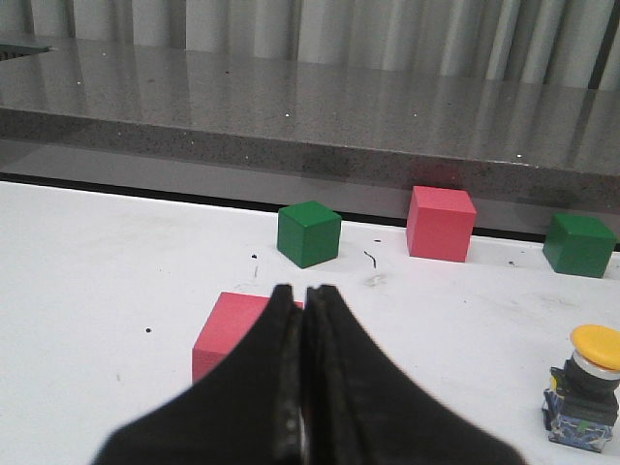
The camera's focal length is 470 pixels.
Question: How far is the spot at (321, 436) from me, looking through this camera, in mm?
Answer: 84

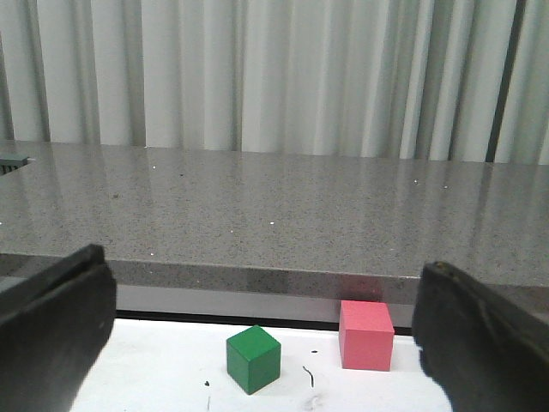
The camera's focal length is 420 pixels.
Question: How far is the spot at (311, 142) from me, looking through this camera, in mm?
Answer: 1179

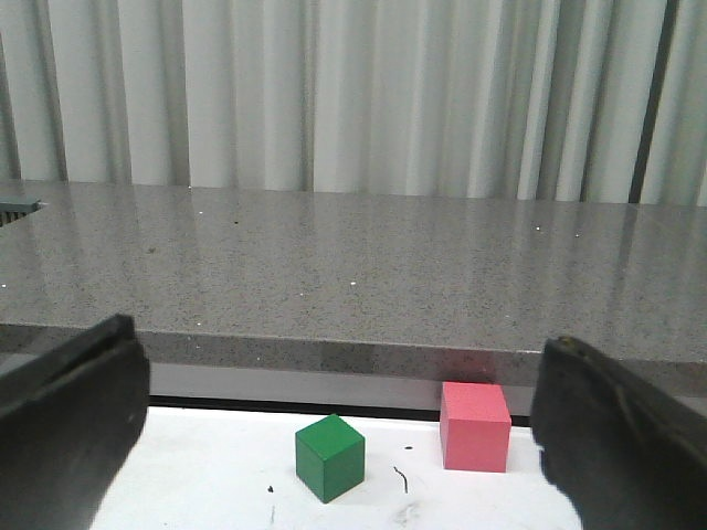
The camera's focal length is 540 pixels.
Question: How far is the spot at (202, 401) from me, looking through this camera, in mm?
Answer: 628

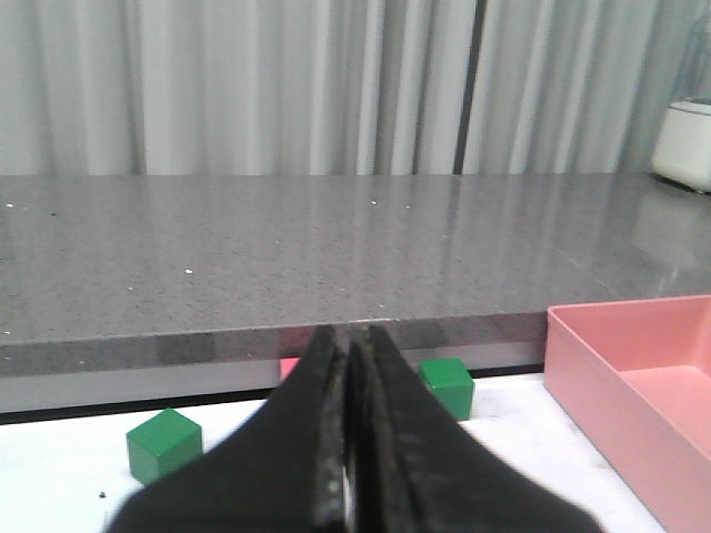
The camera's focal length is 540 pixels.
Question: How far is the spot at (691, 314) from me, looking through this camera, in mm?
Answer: 681

